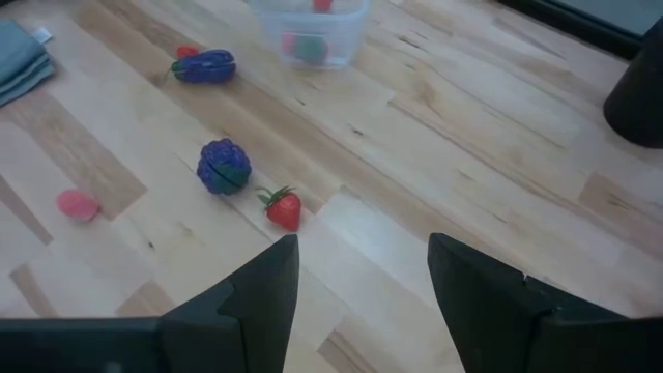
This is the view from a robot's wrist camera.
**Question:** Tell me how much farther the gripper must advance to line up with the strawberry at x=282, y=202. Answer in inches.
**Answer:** 7.2 inches

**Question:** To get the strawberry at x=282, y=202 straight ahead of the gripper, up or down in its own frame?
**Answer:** Down

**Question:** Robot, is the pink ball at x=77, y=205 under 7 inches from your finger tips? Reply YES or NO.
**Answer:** NO

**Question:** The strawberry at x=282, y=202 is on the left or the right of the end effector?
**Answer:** Left

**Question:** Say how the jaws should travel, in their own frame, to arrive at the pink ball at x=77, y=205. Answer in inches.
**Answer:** 9.8 inches left, 2.7 inches down, 7.4 inches forward

